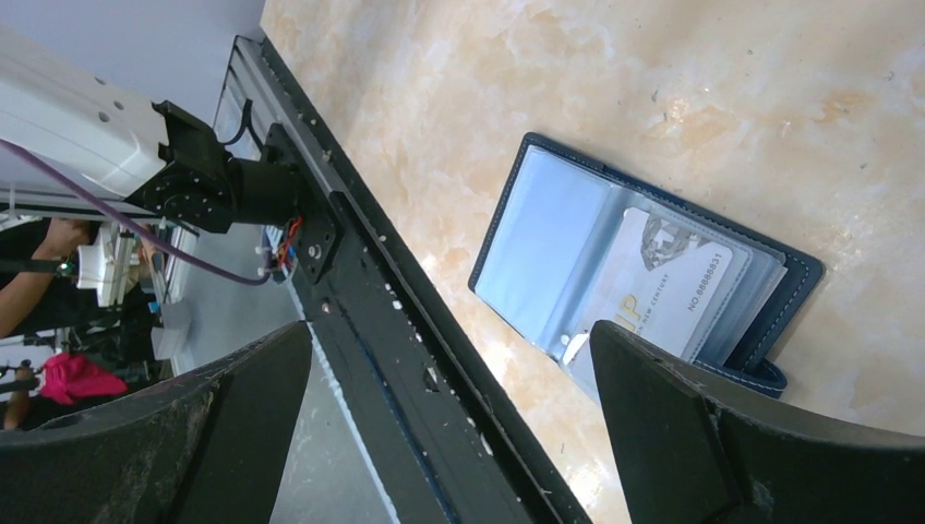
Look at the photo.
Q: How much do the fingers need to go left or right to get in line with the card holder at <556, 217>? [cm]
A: 5 cm to the right.
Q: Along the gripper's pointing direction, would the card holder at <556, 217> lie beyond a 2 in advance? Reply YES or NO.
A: YES.
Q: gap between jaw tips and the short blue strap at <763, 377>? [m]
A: 0.13 m.
